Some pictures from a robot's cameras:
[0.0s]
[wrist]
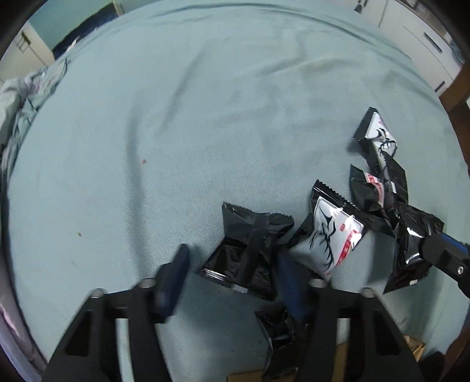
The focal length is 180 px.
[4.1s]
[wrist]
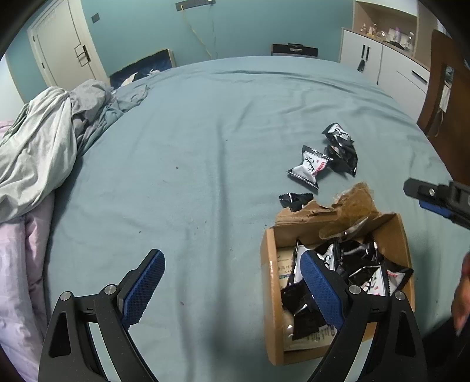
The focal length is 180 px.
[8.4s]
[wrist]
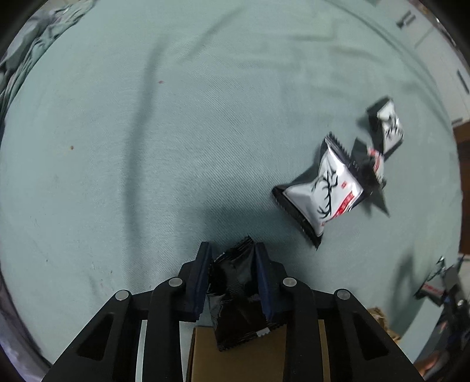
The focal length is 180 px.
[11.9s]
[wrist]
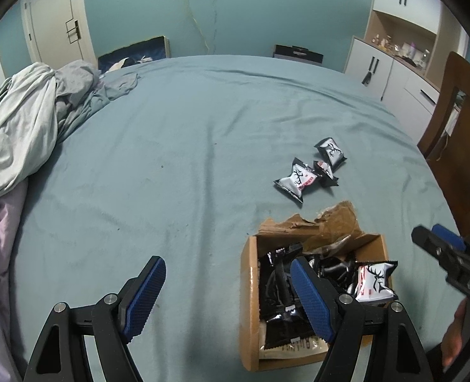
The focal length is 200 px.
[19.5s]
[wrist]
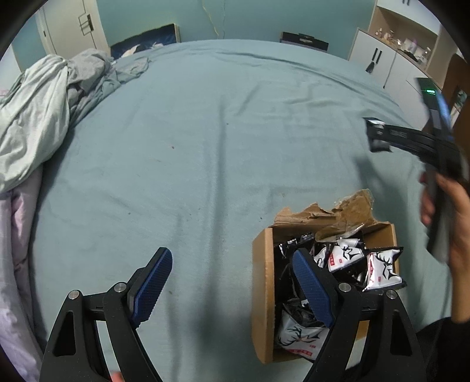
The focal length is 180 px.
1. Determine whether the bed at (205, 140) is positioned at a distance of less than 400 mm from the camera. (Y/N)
Y.
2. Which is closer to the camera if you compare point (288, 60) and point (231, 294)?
Point (231, 294).
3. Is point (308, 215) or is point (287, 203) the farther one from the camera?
Point (287, 203).
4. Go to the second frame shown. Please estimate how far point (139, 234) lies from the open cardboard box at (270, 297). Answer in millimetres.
208 mm.
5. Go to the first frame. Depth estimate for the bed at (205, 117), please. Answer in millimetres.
152 mm.
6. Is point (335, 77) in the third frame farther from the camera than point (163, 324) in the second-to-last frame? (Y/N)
N.
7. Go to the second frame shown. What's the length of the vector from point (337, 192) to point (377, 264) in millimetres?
142 mm.
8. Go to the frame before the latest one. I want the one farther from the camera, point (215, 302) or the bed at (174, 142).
The bed at (174, 142).
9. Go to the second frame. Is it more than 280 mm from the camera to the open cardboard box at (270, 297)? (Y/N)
N.
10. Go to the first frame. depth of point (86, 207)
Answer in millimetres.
139 mm.
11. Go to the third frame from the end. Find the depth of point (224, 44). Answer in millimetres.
129 mm.
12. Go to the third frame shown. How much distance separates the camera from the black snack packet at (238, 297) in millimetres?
98 mm.
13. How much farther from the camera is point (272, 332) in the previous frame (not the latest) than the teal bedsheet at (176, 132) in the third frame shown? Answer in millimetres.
22 mm.
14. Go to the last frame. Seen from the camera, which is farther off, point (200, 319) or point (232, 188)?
Point (232, 188).
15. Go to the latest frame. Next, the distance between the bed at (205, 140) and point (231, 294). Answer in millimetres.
235 mm.
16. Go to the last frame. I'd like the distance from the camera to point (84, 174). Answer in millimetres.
262 mm.
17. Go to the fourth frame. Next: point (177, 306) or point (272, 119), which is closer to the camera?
Point (177, 306).
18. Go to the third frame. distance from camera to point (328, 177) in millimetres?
111 mm.
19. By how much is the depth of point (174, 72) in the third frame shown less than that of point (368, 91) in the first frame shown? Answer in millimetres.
34 mm.
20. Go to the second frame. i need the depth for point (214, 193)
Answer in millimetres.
271 mm.
